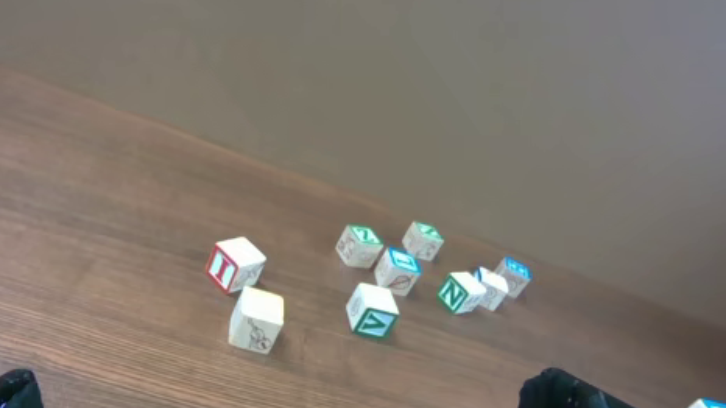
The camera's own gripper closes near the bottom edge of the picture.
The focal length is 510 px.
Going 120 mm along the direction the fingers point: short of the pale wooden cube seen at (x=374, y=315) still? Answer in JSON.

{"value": true}

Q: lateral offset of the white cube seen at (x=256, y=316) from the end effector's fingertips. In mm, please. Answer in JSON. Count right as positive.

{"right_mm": -22}

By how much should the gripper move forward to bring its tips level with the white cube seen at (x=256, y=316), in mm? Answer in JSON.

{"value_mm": 201}

